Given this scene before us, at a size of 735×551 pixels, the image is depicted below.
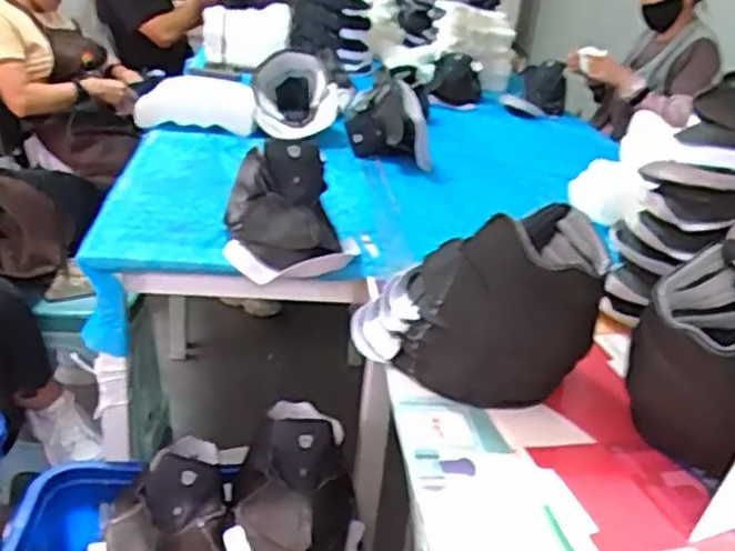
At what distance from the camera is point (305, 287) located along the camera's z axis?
113.3 cm

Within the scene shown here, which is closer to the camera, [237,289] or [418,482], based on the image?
[418,482]

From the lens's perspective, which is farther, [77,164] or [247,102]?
[77,164]

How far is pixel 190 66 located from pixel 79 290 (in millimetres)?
1106

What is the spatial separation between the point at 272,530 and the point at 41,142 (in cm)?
153.6

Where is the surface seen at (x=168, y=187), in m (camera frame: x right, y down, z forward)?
(-0.355, -0.157, 1.367)

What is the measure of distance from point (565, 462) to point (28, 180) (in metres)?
1.449

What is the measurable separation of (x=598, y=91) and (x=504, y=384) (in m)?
2.123

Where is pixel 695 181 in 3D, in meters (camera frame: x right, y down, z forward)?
(0.443, -0.127, 1.034)

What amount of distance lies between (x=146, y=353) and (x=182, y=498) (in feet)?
2.496

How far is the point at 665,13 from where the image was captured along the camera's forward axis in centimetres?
252.8

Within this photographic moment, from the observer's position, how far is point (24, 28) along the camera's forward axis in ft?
6.703

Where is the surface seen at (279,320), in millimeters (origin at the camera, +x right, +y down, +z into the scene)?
(-252, 128, 2186)

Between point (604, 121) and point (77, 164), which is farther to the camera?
point (604, 121)

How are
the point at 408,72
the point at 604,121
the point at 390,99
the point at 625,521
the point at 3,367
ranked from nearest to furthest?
the point at 625,521, the point at 3,367, the point at 390,99, the point at 408,72, the point at 604,121

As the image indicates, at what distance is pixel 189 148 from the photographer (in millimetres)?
1565

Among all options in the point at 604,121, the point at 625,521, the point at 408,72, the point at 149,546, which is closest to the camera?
the point at 625,521

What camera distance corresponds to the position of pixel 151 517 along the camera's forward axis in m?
1.083

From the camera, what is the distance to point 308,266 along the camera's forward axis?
1.108 m

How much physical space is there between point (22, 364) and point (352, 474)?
0.603 meters

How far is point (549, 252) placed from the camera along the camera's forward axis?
86.8 cm

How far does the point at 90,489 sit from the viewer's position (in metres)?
1.250

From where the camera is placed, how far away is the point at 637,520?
70.3 centimetres
